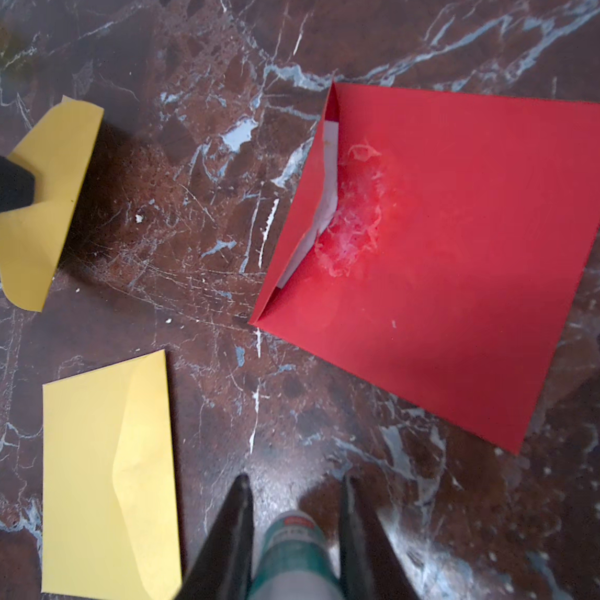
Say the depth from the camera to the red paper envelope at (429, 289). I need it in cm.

~13.1 cm

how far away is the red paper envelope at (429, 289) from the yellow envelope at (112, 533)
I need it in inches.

~7.7 in

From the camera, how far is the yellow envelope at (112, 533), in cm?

~18.4 cm

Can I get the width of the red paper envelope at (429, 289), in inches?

~4.3 in

